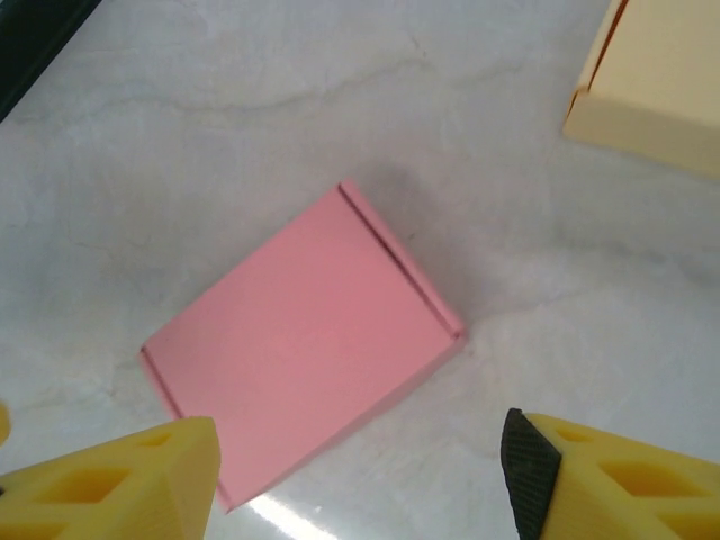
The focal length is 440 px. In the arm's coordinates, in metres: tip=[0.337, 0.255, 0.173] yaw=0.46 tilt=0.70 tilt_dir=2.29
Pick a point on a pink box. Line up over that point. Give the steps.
Pink box: at (304, 349)
Spot straight below the gripper: (424, 393)
Gap right in the image ~ -0.055 m
Gap up in the image ~ 0.024 m
Image right, in the arm's axes = (cos(yaw), sin(yaw)) = (cos(0.46), sin(0.46)) = (0.896, 0.444)
Image up, in the arm's axes = (-sin(yaw), cos(yaw)) = (-0.444, 0.896)
Move = gap right * image right + gap up * image up = -0.055 * (0.896, 0.444) + 0.024 * (-0.444, 0.896) = (-0.060, -0.003) m
New position = tip + move = (0.337, 0.255) + (-0.060, -0.003) = (0.277, 0.252) m
Distance to move = sqrt((-0.060)**2 + (-0.003)**2) = 0.060 m
Lined up to begin with (within 0.02 m)? 0.060 >= 0.02, so no
